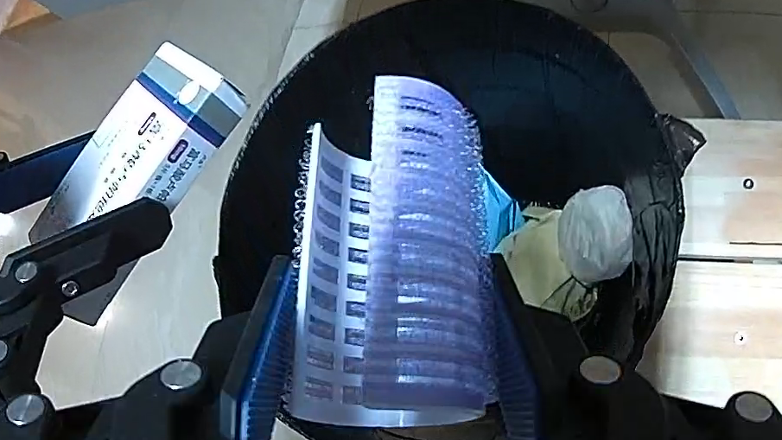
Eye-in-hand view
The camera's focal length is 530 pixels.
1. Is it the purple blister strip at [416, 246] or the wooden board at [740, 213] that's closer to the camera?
the purple blister strip
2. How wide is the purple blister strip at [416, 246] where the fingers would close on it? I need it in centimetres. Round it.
4 centimetres
